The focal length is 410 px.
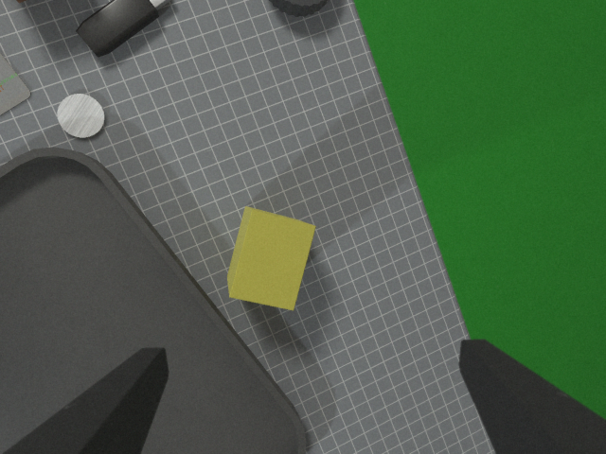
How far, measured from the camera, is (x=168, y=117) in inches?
9.31

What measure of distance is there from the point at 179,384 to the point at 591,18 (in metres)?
1.463

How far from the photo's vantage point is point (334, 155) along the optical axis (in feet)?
0.847

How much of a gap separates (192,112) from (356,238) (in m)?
0.125

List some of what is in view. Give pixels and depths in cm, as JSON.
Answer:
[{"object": "coin", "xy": [80, 115], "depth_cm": 22.6}, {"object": "tray", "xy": [112, 306], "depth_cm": 23.6}, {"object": "block", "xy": [269, 258], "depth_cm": 20.3}, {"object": "plug", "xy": [117, 24], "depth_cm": 21.9}]

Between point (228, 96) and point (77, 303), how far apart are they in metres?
0.145

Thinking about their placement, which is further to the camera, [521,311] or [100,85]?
[521,311]

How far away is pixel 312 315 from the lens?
264 mm

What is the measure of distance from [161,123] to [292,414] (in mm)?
189

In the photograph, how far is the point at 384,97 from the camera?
261 mm

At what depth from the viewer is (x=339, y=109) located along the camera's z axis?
25.6cm

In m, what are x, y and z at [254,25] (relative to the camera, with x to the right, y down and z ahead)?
(-0.028, -0.118, 0.242)

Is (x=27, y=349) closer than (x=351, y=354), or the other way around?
(x=27, y=349)

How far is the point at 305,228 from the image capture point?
0.205m

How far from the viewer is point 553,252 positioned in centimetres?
121.9

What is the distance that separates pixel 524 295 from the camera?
1211mm

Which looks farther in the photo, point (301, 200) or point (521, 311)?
point (521, 311)

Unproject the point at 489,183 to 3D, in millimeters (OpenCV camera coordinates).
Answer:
(519, -120, 1158)
